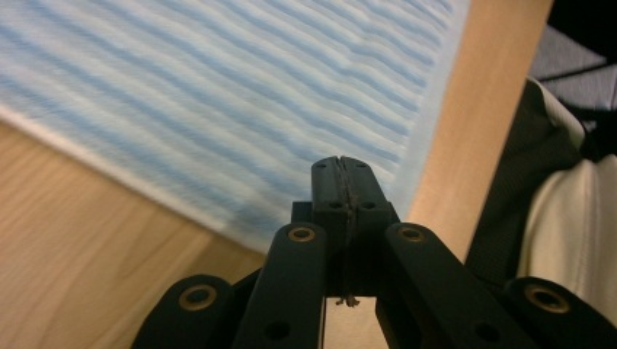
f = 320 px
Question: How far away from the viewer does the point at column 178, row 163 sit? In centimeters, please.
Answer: Its depth is about 14.3 centimeters.

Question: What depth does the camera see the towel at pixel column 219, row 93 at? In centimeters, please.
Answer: Estimated at 15.9 centimeters.

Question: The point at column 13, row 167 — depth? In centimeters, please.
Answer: It's about 12.7 centimeters away.

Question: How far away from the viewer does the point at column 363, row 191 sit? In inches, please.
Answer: 3.7 inches.

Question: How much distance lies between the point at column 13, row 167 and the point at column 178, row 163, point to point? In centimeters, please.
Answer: Around 6.2 centimeters, point to point.

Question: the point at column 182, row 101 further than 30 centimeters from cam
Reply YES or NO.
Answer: NO

